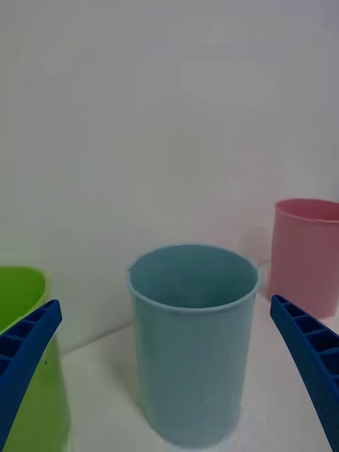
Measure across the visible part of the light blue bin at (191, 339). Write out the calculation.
True span ≈ 13.7 cm
Opposite edges: (136, 352), (248, 340)
Span in the image = √((248 − 136)² + (352 − 340)²) = 113 px
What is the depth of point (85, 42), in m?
0.398
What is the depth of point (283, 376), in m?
0.457
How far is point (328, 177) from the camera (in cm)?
85.1
